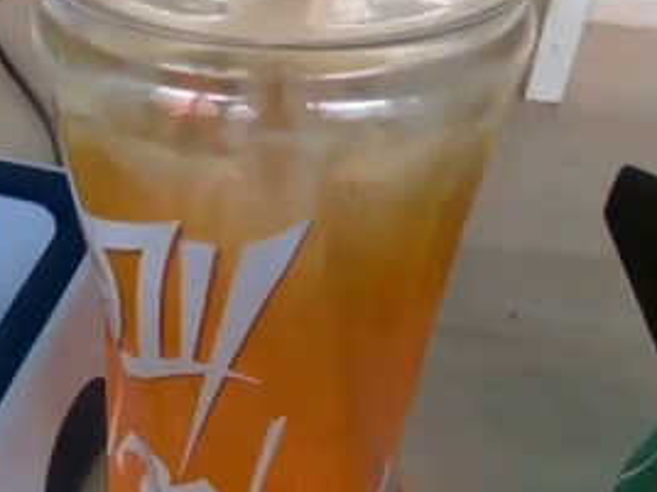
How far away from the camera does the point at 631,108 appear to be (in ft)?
1.375

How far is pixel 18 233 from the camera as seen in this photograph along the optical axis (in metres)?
0.206

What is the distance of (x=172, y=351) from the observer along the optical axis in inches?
4.69

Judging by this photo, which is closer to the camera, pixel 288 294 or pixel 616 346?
pixel 288 294

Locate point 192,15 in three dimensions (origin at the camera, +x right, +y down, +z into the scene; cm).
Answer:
(-1.4, -2.4, 8.4)

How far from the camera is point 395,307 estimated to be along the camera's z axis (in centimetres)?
12.1

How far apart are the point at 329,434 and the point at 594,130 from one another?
309mm

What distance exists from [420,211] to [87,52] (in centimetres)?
4.7

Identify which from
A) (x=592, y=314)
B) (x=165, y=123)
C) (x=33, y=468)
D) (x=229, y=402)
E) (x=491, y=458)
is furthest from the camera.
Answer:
(x=592, y=314)

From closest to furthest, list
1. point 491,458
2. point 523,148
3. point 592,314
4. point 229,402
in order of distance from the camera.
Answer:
1. point 229,402
2. point 491,458
3. point 592,314
4. point 523,148

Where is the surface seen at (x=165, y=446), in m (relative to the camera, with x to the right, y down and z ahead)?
(-0.027, 0.034, 0.134)

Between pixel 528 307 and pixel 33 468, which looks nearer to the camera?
pixel 33 468

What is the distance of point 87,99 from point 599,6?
1.494 feet

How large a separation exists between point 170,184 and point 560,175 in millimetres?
303

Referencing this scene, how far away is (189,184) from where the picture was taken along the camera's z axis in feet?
0.317

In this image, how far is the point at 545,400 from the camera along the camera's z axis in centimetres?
27.5

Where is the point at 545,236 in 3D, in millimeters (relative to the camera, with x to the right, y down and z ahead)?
(87, -4, 339)

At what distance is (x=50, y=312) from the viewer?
186 millimetres

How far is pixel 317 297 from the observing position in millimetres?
111

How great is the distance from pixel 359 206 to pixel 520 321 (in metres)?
0.212

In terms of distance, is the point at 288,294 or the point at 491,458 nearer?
the point at 288,294

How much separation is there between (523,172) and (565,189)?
1.9 cm

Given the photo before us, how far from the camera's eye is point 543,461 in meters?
0.257
